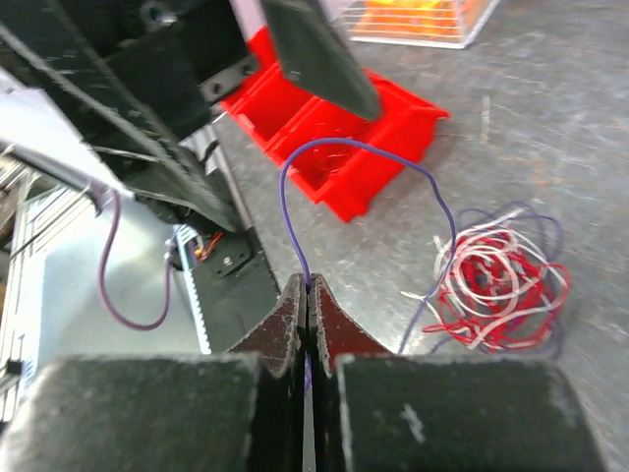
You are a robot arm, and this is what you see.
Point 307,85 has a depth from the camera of 194mm.
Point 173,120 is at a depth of 192mm.
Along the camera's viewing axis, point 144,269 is 621mm out.
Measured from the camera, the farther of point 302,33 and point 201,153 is point 201,153.
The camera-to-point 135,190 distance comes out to 180mm.
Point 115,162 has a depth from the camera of 176mm.
